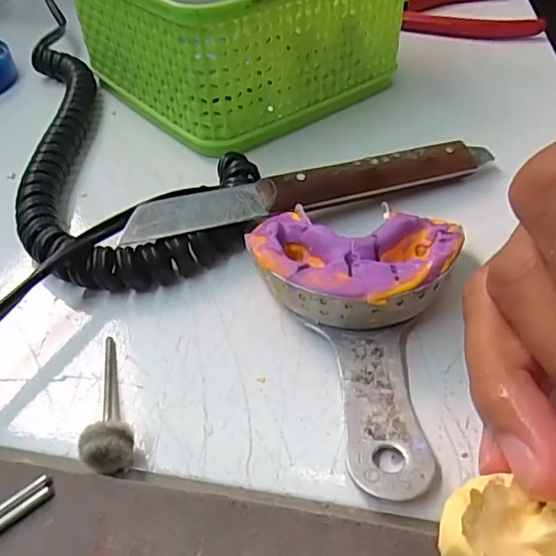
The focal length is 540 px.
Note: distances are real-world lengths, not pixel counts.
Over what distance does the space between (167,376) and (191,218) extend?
0.180 feet

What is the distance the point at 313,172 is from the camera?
0.641 feet

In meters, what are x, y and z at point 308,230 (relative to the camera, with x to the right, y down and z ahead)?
(0.010, -0.015, 0.171)

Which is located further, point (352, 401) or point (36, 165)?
point (36, 165)

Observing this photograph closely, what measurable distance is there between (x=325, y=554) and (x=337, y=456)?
25 millimetres

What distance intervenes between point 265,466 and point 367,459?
0.026 meters

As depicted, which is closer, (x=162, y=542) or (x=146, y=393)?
(x=162, y=542)

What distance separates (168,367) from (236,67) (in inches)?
4.92

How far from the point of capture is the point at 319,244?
0.549ft

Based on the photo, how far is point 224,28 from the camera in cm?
20.1

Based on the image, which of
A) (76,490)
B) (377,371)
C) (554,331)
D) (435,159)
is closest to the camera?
(554,331)

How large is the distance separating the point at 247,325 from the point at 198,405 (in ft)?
0.103

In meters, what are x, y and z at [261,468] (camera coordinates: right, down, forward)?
(-0.004, 0.048, 0.137)

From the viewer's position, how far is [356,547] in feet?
0.389

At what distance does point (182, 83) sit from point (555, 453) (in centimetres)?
18.9

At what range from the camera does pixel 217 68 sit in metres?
0.212

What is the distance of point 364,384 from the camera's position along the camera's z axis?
151mm

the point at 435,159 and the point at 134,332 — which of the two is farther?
the point at 435,159

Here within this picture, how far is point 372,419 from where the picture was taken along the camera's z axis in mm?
143

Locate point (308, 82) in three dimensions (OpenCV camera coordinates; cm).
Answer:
(1.4, -8.9, 24.4)

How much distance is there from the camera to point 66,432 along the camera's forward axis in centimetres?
14.6

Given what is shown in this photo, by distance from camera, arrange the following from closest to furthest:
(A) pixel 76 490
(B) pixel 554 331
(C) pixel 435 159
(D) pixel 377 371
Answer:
(B) pixel 554 331 < (A) pixel 76 490 < (D) pixel 377 371 < (C) pixel 435 159

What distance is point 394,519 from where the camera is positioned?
0.420 ft
